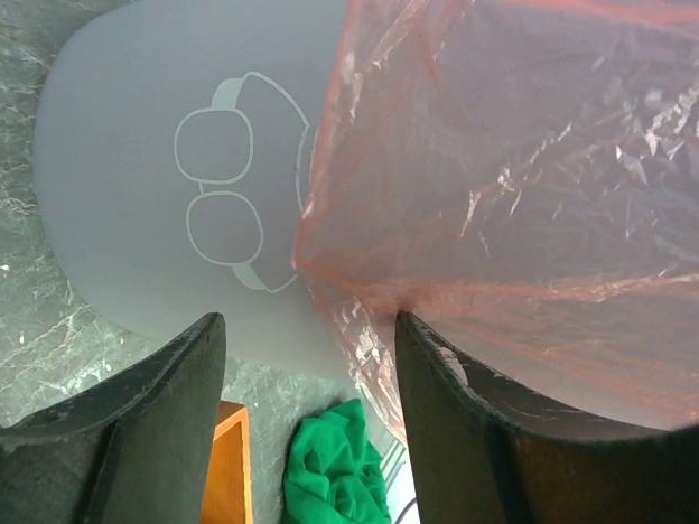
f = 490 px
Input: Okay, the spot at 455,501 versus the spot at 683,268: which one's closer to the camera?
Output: spot at 455,501
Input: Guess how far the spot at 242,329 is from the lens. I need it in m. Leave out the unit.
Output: 0.185
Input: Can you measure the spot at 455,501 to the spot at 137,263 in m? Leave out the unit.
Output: 0.156
